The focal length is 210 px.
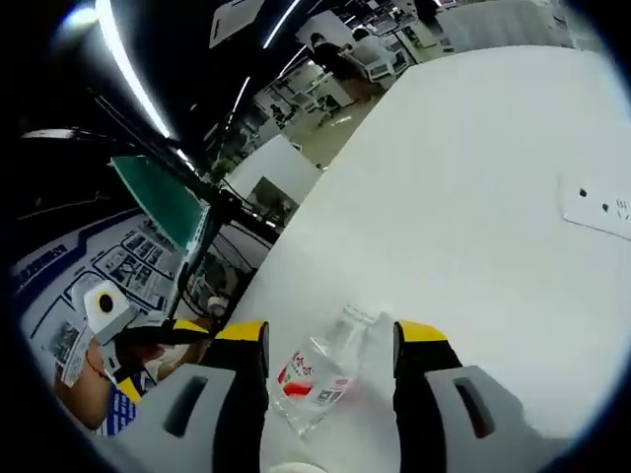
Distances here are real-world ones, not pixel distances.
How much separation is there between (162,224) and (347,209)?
0.329 m

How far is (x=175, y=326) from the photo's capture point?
6.87 inches

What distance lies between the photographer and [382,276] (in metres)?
0.216

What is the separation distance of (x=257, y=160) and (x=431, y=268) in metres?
1.901

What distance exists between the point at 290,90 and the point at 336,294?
5428mm

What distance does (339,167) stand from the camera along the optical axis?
44.0 cm

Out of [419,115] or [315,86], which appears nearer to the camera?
[419,115]

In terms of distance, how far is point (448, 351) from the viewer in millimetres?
67

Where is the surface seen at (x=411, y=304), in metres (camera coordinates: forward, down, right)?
(0.173, 0.070, 0.078)

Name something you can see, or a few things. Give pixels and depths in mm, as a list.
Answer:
- white table (473, 197): 180 mm
- bottle (317, 383): 131 mm

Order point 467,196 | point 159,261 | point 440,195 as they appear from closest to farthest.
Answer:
point 467,196 < point 440,195 < point 159,261

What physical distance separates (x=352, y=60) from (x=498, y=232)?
3.029m

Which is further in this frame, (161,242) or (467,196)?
(161,242)

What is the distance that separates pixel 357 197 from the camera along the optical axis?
330mm

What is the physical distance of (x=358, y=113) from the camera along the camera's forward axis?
2972mm

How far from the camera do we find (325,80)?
324.9 centimetres

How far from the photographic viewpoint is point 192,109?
3.576 metres

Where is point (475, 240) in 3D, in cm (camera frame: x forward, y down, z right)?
(15.8, 1.0, 13.8)
